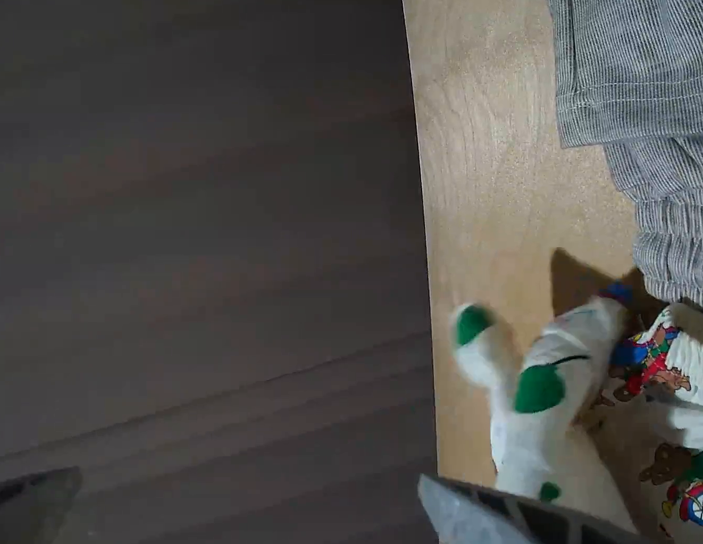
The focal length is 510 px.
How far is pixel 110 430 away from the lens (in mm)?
950

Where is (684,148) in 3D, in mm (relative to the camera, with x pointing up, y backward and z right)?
(47, -195, 124)

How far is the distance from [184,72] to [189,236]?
0.269 meters

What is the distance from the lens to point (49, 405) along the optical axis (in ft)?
2.902

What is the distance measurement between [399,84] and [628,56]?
2.470 ft

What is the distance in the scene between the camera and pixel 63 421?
905 millimetres

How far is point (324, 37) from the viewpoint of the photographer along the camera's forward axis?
0.843 metres

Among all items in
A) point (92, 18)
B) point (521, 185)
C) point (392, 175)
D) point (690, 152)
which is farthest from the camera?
point (392, 175)

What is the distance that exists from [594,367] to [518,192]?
130 mm

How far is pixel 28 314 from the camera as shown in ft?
2.665

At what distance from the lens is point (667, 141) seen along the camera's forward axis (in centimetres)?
20.0

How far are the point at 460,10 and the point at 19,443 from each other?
3.455ft

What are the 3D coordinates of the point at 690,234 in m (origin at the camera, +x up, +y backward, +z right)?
(0.016, -0.204, 0.133)

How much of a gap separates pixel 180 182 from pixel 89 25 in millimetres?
274

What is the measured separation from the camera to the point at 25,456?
2.955 feet

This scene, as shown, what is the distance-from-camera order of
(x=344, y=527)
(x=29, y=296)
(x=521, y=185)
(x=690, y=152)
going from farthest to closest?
1. (x=344, y=527)
2. (x=29, y=296)
3. (x=521, y=185)
4. (x=690, y=152)

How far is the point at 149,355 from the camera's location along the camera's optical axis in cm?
92.4

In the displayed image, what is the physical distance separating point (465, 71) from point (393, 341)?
817 millimetres

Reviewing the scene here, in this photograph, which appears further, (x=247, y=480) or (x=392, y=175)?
(x=247, y=480)

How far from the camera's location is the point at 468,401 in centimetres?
47.0

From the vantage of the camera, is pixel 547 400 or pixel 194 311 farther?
pixel 194 311

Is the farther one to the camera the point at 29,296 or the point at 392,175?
the point at 392,175

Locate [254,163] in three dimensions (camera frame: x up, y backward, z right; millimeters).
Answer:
(189, -872, -160)
